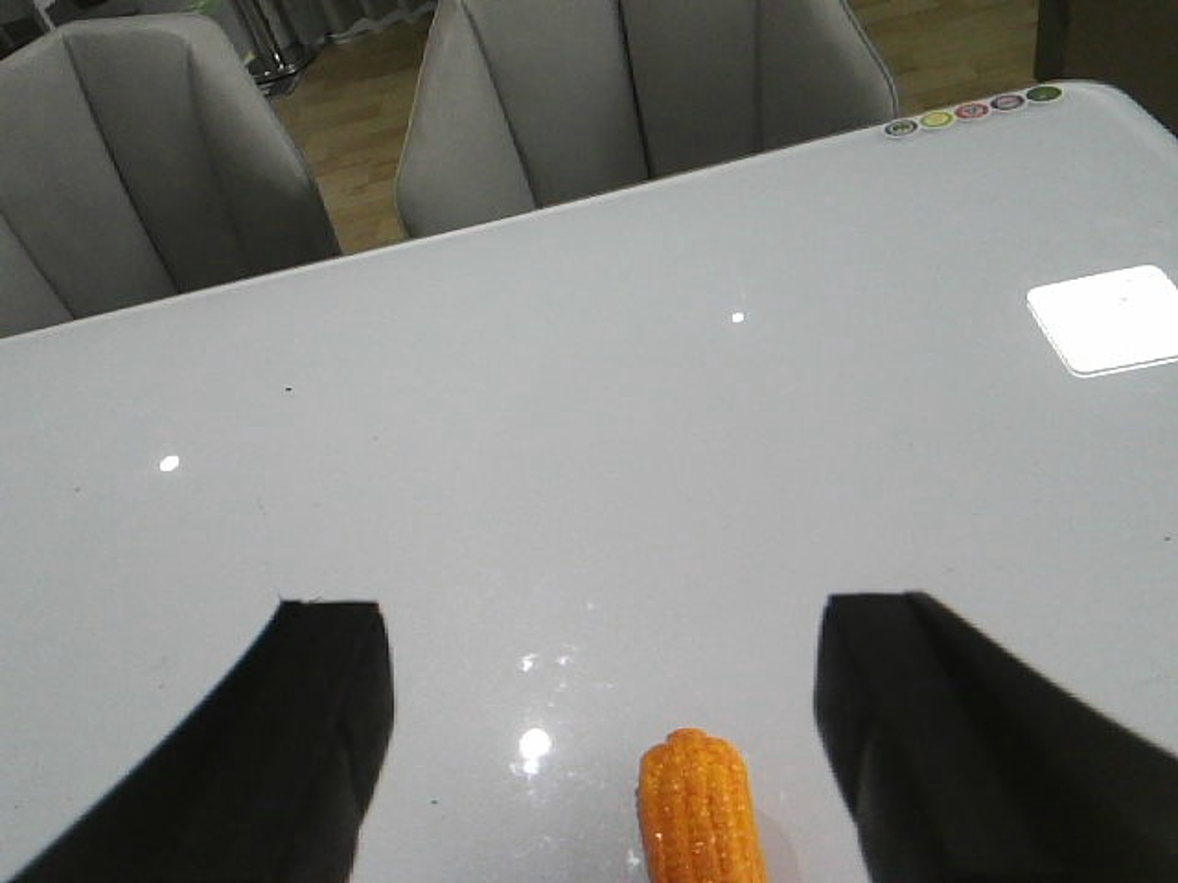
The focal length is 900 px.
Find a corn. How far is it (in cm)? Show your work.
Pixel: (696, 819)
Edges: (639, 819), (752, 801)
Apparent size = sqrt((752 - 639)**2 + (819 - 801)**2) = 114 px
Real size ~ 4.4 cm
Distance from the camera = focal length * real size / apparent size = 900 * 4.4 / 114 = 34.7 cm
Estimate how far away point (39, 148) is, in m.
1.042
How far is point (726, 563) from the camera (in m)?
0.482
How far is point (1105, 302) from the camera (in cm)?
55.7
